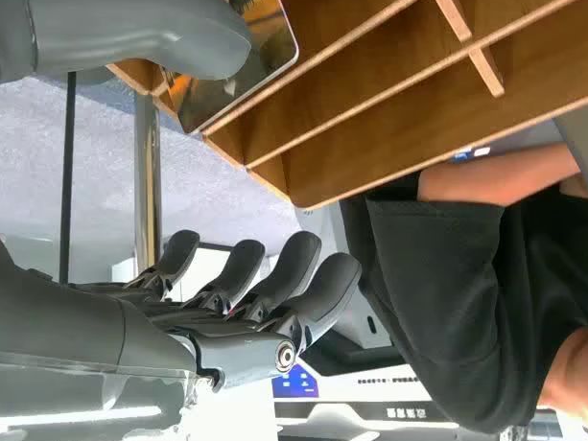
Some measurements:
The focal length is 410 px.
Say whether pixel (534,91) is located less than 30 cm from the camera that shot this. Yes or no?
yes
Say whether pixel (473,133) is located less than 8 cm from the camera that shot this. Yes or no?
no
Say whether pixel (435,362) is located less than 100 cm from the camera that shot this. Yes or no?
yes
Say whether pixel (477,107) is located less than 20 cm from the camera that shot this. Yes or no?
yes
Say whether pixel (546,350) is located less than 100 cm from the camera that shot this. Yes or no?
yes
Say whether pixel (464,395) is located less than 100 cm from the camera that shot this. Yes or no?
yes
